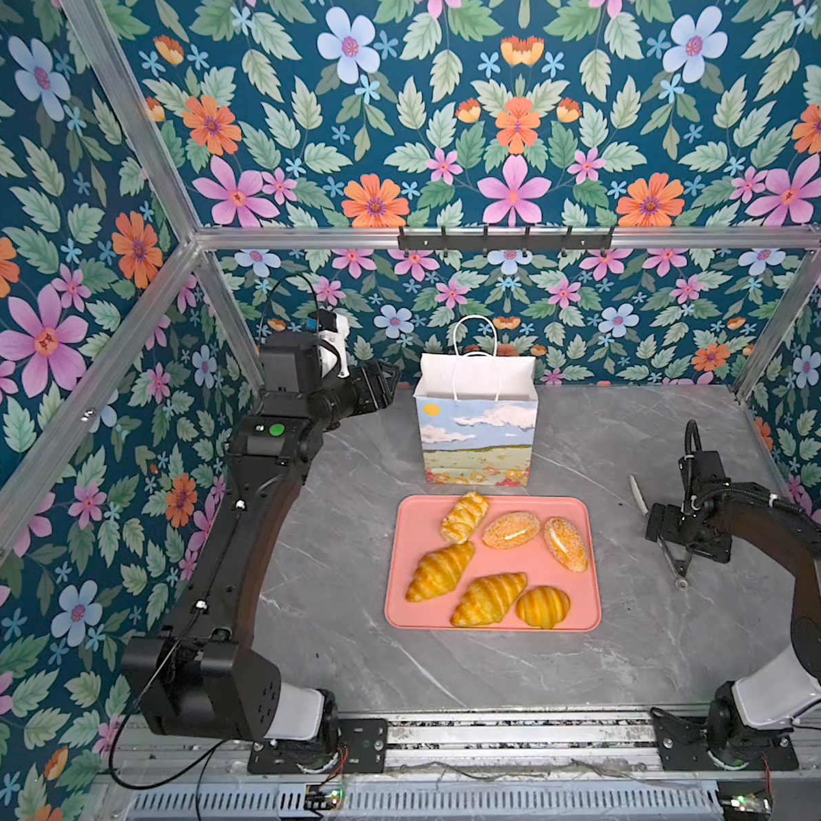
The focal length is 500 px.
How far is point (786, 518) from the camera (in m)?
0.583
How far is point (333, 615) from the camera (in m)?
0.889
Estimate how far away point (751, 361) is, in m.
1.184
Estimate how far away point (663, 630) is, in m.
0.869
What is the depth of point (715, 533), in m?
0.763
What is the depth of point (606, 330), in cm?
114.8
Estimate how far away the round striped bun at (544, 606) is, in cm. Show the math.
Physical span ≈ 8.9 cm
Endpoints: (520, 594), (567, 617)
Apparent span = √((567 - 520)² + (617 - 594)²) = 52 px
Distance from the camera = focal length × physical span / apparent span = 500 × 8.9 / 52 = 85.6 cm
